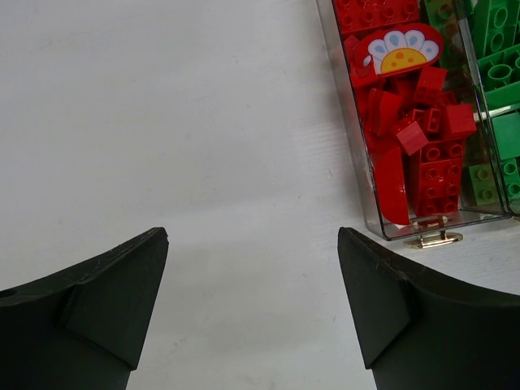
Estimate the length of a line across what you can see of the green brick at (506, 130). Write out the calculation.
Actual size ≈ 3.2 cm
Opposite edges: (506, 114), (506, 159)
Apparent size = 159 - 114 = 45 px
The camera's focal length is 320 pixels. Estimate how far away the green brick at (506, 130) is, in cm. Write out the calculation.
Depth = focal length · actual size / apparent size = 320 · 3.2 / 45 = 22.8 cm
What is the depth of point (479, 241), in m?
0.26
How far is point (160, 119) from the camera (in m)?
0.30
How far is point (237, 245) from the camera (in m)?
0.29
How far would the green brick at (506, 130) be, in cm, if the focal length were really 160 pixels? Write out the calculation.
Depth = focal length · actual size / apparent size = 160 · 3.2 / 45 = 11.4 cm
